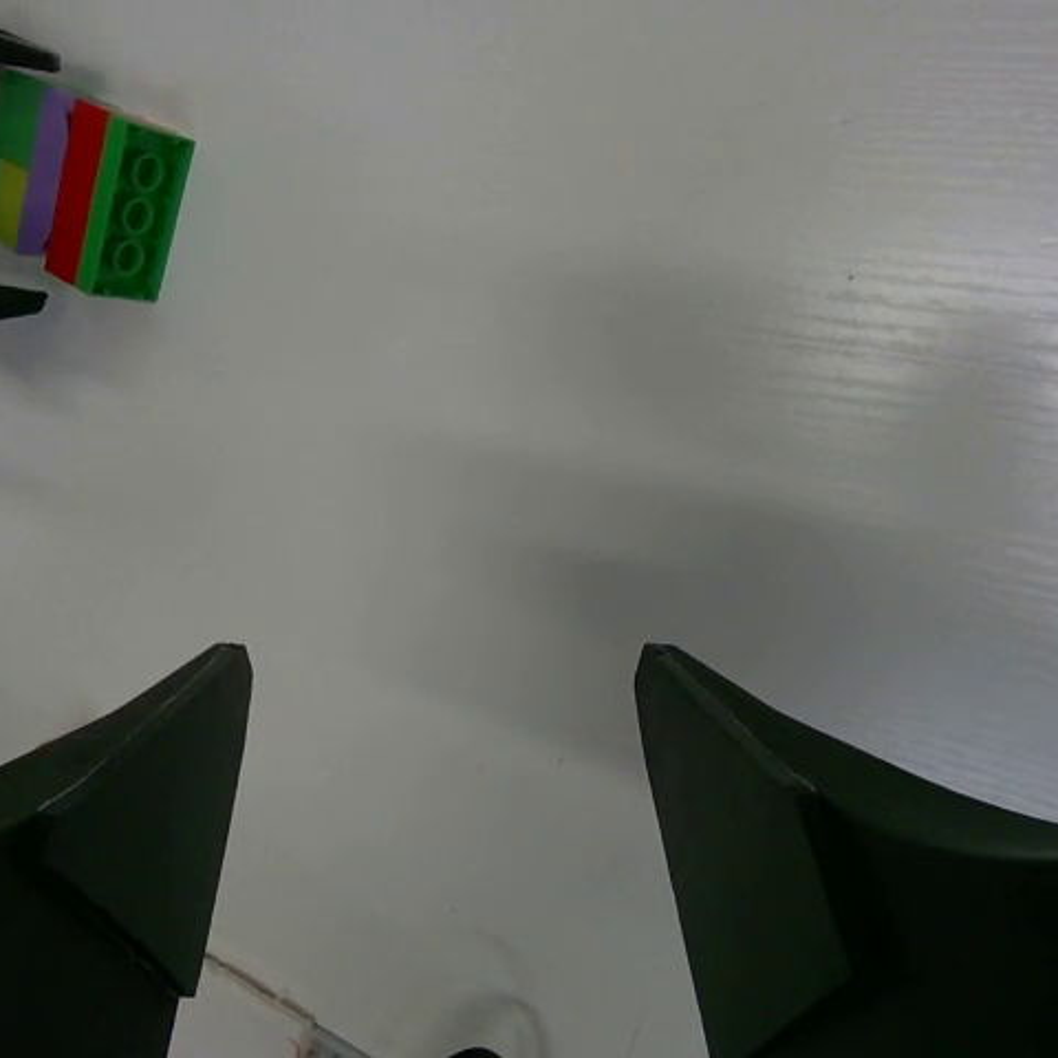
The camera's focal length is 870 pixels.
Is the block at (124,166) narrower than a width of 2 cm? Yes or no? no
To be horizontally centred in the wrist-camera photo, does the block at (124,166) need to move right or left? right
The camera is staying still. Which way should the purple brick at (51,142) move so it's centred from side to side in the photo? right
